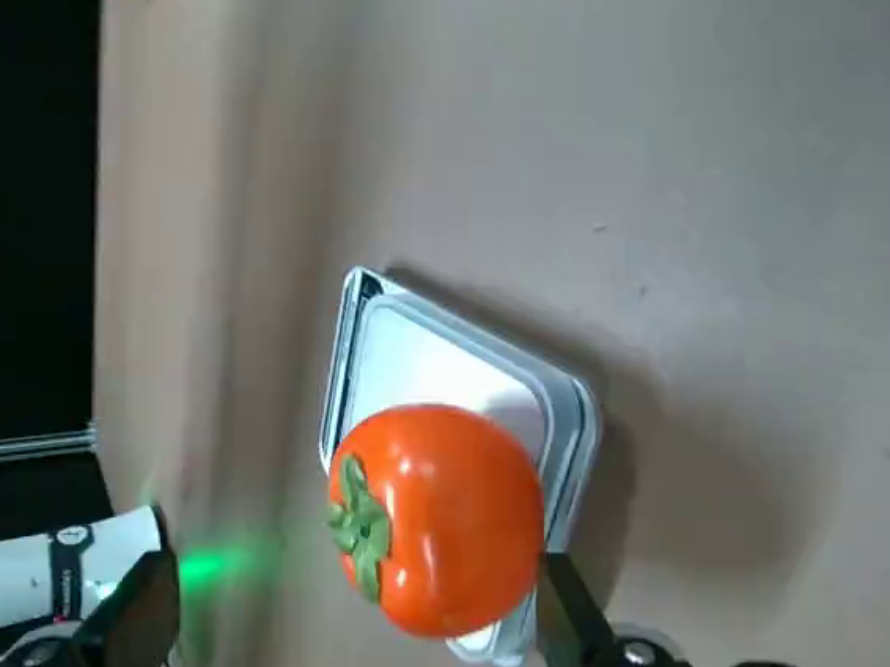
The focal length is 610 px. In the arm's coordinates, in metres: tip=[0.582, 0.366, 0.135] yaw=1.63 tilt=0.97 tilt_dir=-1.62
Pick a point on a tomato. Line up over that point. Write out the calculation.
Tomato: at (436, 502)
Spot straight below the gripper: (665, 477)
Error right in the image ≈ -0.024 m
Error up in the image ≈ 0.001 m
Image right, in the arm's axes = (cos(yaw), sin(yaw)) = (cos(1.63), sin(1.63)) = (-0.059, 0.998)
Image up, in the arm's axes = (-sin(yaw), cos(yaw)) = (-0.998, -0.059)
Move = error right * image right + error up * image up = -0.024 * (-0.059, 0.998) + 0.001 * (-0.998, -0.059) = (0.000, -0.024) m
Goal = tip + move = (0.582, 0.366) + (0.000, -0.024) = (0.582, 0.342) m
Distance to move = sqrt(0.000^2 + (-0.024)^2) = 0.024 m
Already lined up (within 0.02 m)? 0.024 >= 0.02, so no
